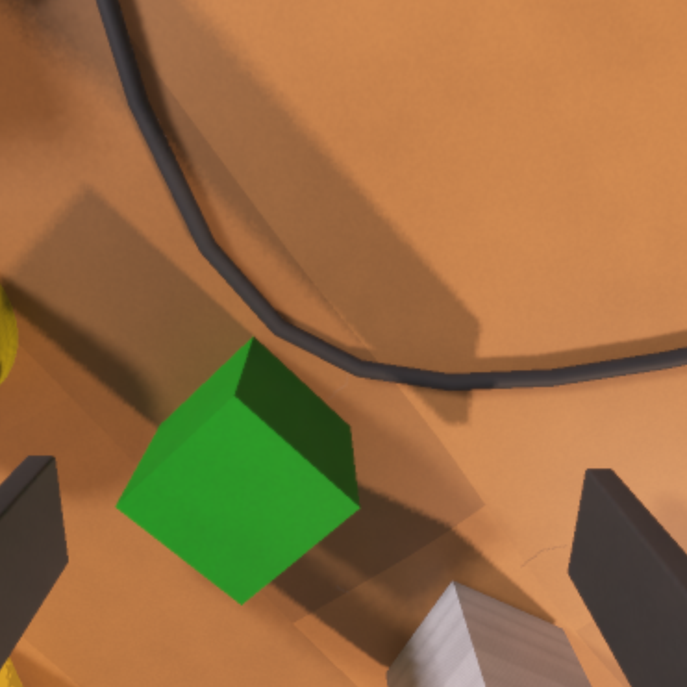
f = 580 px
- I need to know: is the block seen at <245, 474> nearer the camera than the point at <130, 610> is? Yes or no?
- Yes.
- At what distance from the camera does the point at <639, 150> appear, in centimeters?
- 10.5 cm.
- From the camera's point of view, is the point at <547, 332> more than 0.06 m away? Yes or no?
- Yes.
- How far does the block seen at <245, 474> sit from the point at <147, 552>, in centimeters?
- 5.4 cm.
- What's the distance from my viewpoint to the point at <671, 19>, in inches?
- 3.8 in.
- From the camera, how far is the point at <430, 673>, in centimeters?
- 12.6 cm.
